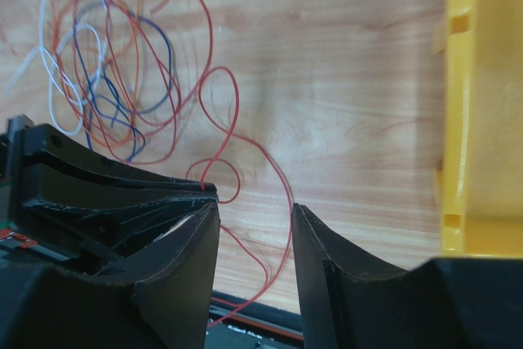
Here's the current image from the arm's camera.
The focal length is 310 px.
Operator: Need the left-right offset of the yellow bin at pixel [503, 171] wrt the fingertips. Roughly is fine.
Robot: Right: 16 cm.
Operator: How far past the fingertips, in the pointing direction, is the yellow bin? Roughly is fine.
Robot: 5 cm.
